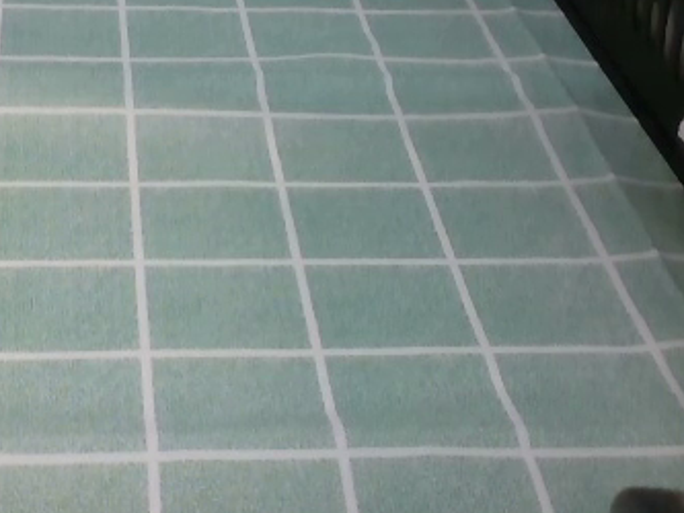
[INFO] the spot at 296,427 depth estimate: 34.6 cm
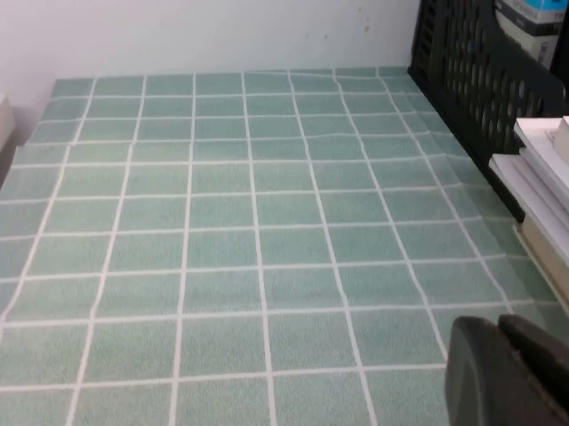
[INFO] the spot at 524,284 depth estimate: 35.8 cm
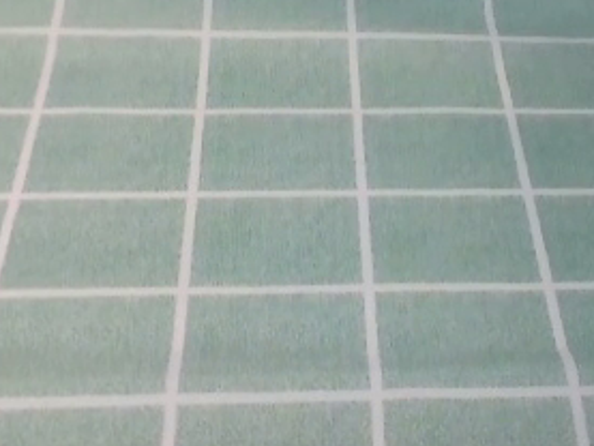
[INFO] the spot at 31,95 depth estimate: 43.5 cm
